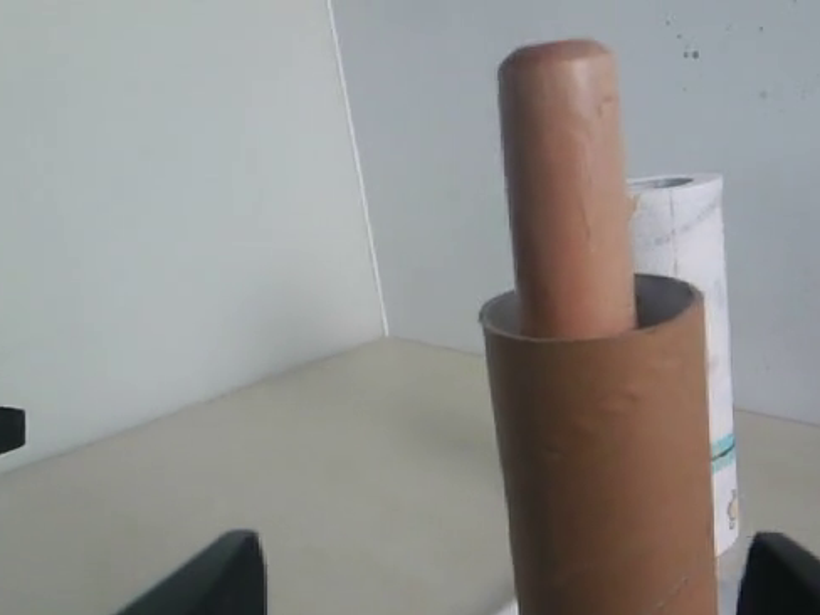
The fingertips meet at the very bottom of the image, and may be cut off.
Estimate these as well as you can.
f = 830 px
### Tell me whether the brown tube at (560, 118) or the paper towel roll at (676, 222) is closer to the end effector's fingertips.
A: the paper towel roll B: the brown tube
B

